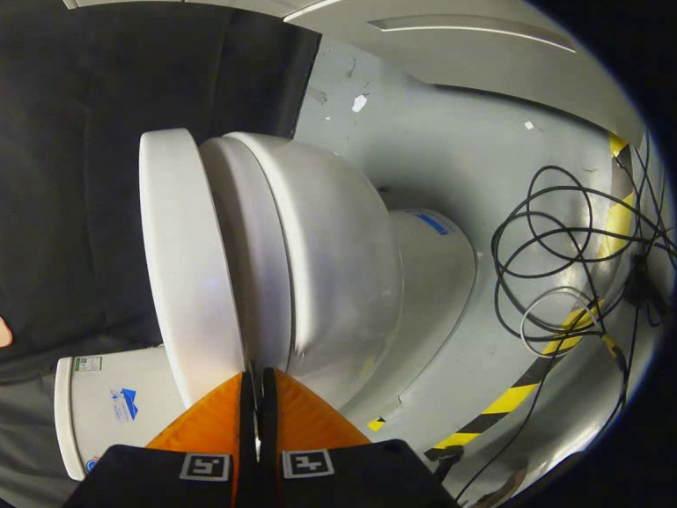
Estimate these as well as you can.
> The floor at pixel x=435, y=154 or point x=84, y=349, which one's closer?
the floor at pixel x=435, y=154
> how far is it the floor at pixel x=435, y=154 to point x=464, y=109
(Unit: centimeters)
14.2 cm
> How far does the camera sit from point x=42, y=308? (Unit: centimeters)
70.5 cm
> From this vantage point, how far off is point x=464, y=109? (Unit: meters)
0.463 m
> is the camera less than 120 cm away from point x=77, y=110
yes
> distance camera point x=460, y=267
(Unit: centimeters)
44.5 cm
